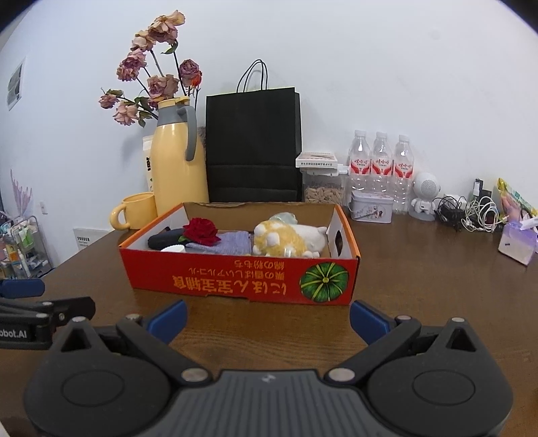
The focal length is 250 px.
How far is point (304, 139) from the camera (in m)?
0.68
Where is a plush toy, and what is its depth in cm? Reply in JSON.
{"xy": [275, 238], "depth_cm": 32.5}
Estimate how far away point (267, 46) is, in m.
0.57
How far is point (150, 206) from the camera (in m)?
0.59
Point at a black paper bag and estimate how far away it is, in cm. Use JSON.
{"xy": [253, 129], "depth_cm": 59.6}
